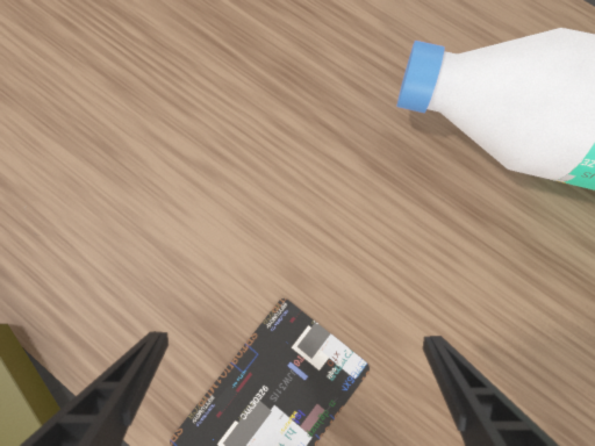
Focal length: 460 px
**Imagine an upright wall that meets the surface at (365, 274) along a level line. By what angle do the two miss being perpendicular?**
0°

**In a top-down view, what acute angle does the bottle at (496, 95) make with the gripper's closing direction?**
15°

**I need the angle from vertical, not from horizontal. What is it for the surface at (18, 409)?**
90°

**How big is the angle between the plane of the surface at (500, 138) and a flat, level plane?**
77°

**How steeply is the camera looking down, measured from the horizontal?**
77°

